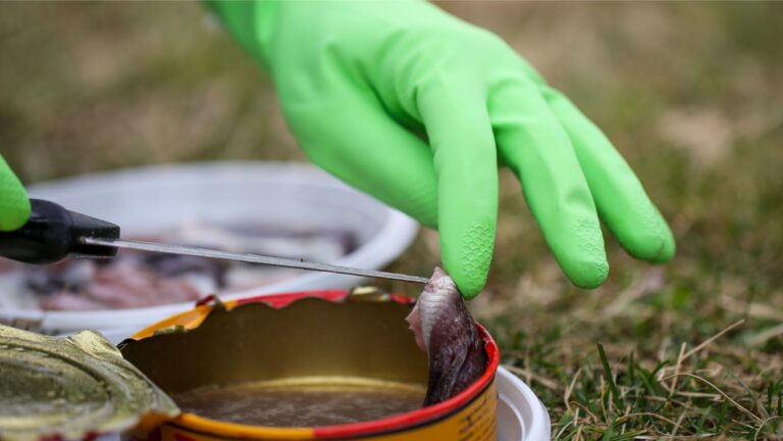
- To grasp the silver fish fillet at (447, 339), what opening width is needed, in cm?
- 2.0 centimetres
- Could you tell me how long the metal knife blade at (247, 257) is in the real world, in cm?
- 11.8 centimetres
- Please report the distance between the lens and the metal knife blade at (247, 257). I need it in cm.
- 43.5 centimetres
